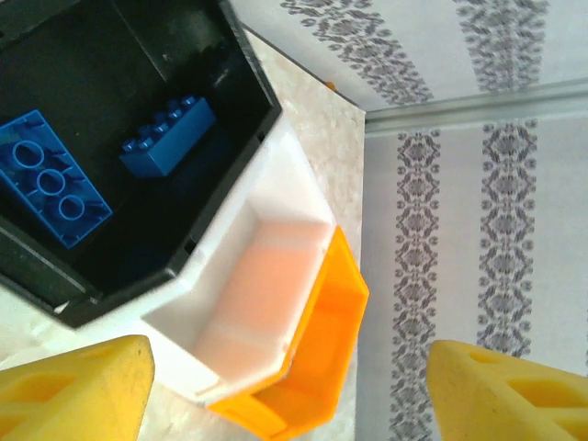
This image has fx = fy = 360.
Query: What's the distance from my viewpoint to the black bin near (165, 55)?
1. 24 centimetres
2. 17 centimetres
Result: 1. 24 centimetres
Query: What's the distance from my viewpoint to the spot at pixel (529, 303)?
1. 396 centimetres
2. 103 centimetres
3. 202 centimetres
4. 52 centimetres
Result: 4. 52 centimetres
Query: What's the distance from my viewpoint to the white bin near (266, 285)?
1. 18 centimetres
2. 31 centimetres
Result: 2. 31 centimetres
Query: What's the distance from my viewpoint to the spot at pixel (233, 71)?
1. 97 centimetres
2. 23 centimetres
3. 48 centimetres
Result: 2. 23 centimetres
